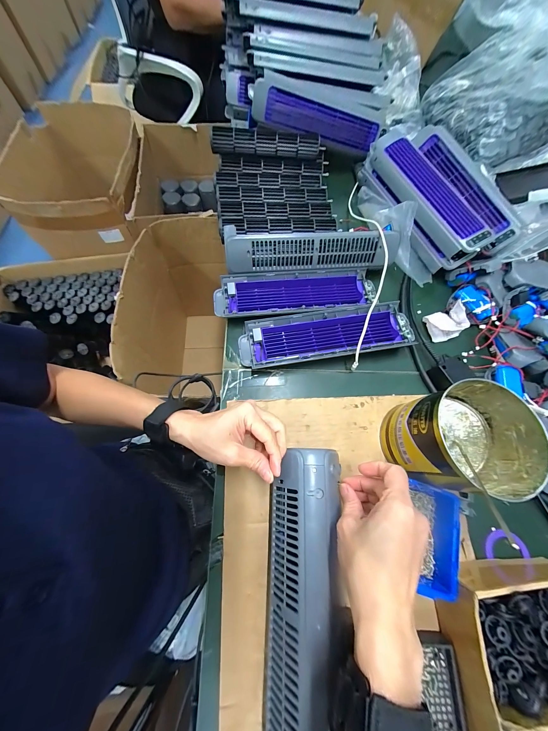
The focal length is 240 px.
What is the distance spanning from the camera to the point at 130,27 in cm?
72.4

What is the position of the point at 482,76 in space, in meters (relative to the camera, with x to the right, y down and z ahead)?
(0.421, -0.583, 0.490)

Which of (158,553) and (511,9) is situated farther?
(511,9)

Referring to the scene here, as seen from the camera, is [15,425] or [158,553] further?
[158,553]

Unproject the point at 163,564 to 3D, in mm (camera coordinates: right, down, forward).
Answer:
(-145, 261, 318)

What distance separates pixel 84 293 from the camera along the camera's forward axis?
2.948 feet

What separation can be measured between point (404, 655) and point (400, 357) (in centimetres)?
35.7

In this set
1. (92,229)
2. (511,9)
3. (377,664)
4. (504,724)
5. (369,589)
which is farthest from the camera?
(92,229)

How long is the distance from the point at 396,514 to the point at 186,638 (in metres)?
0.447

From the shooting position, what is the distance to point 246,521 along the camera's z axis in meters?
0.314

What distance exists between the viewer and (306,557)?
0.240 m

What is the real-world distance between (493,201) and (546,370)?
321mm

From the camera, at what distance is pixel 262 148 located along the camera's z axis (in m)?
0.495

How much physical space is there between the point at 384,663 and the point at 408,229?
0.509 m

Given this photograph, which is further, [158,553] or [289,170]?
[289,170]

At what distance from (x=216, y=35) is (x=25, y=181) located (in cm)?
105.8

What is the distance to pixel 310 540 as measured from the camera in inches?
9.62

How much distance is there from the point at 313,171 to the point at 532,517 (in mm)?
708

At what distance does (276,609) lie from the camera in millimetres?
251

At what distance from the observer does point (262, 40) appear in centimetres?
43.9

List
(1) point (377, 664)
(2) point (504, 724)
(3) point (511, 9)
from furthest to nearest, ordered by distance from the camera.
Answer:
(3) point (511, 9) > (2) point (504, 724) > (1) point (377, 664)

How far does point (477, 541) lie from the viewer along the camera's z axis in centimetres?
32.5

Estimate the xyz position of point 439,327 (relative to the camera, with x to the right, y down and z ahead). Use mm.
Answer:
(293, -67, 432)
